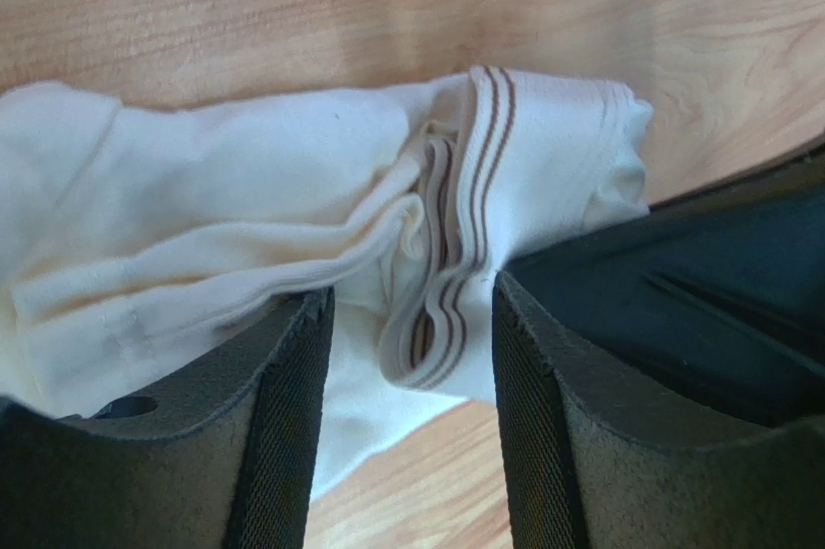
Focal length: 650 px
The sideways correction needed to align the end effector with the cloth @ x=50, y=251 is 3in to the left.
